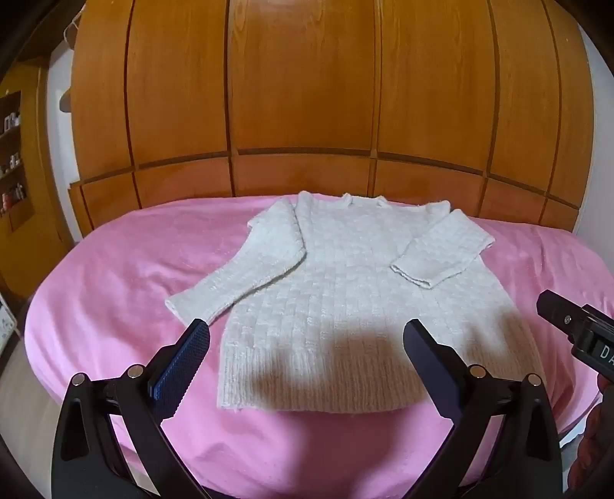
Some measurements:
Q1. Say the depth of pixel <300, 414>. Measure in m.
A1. about 0.178m

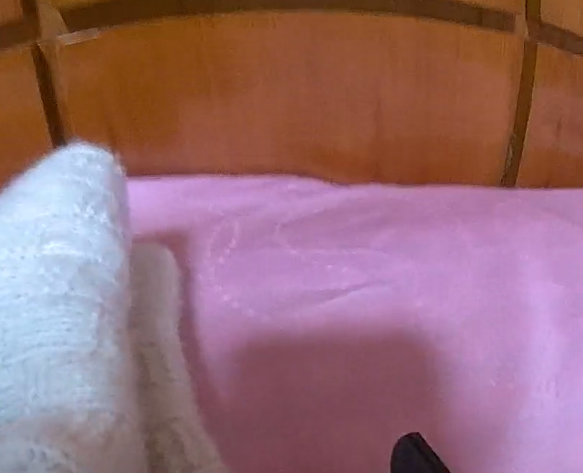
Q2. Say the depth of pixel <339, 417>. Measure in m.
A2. about 0.142m

